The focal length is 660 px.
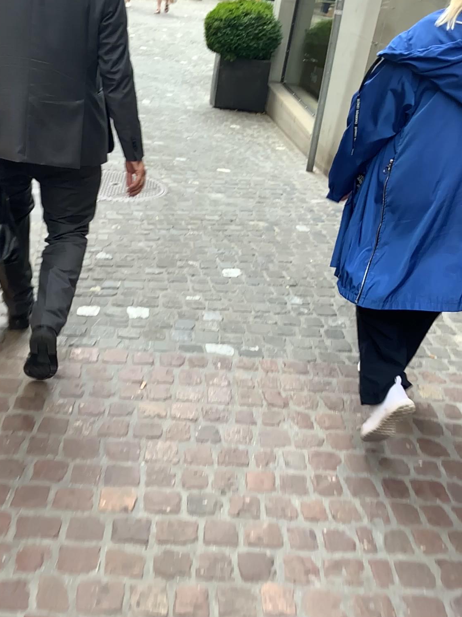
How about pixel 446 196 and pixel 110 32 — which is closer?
pixel 446 196

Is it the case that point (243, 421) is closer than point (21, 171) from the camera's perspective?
No

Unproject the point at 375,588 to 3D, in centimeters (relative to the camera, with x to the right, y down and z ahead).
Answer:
(36, 69, 167)

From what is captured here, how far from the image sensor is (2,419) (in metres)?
2.09

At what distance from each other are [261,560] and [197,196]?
303cm

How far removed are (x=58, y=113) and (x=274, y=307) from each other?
1.41 metres

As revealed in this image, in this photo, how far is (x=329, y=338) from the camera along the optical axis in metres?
2.85

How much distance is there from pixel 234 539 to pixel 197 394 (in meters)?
0.68

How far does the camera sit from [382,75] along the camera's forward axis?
1.85 m

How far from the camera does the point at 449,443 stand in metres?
2.28

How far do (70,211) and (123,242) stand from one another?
1339 millimetres

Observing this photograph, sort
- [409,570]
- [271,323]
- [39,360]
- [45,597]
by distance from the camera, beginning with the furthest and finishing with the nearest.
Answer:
[271,323]
[39,360]
[409,570]
[45,597]

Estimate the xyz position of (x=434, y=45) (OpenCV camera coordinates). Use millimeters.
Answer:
(547, -706, 1737)

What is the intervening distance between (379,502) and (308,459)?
0.83ft

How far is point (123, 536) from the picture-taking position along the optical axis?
1.72 m

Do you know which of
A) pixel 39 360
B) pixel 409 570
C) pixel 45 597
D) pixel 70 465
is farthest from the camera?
pixel 39 360

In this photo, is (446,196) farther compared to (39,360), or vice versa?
(39,360)

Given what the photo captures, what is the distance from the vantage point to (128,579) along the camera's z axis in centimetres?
160

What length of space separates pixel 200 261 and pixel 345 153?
1.54 metres

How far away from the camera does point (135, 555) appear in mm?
1671

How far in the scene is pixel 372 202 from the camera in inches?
76.6

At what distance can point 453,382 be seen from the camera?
2683 mm

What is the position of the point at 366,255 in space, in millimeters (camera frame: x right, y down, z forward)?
(399, -157, 1932)
